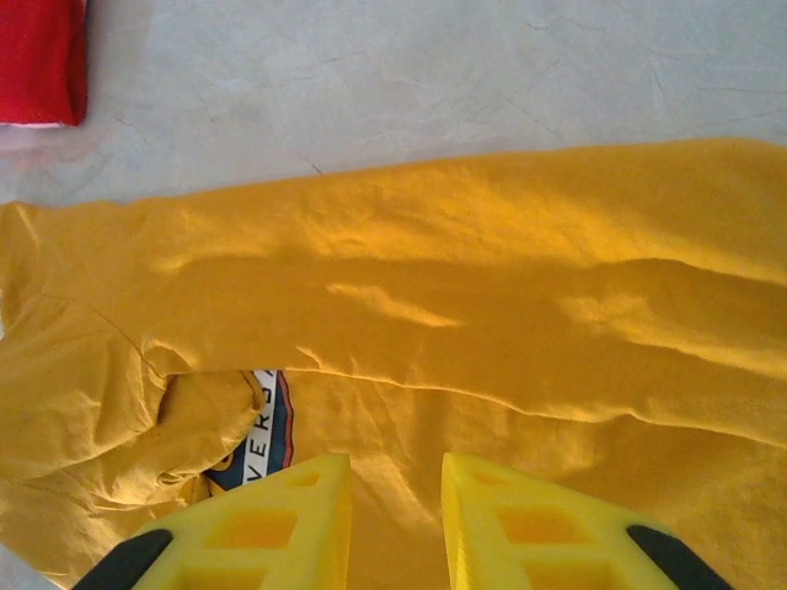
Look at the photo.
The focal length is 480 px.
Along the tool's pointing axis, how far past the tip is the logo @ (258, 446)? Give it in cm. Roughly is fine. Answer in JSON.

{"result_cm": 13}

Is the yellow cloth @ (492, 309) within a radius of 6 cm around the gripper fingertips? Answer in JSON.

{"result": false}

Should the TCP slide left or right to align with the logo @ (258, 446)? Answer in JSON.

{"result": "left"}

